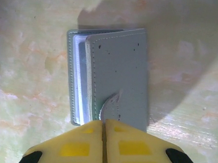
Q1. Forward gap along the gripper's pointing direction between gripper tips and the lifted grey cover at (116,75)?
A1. 4.2 cm

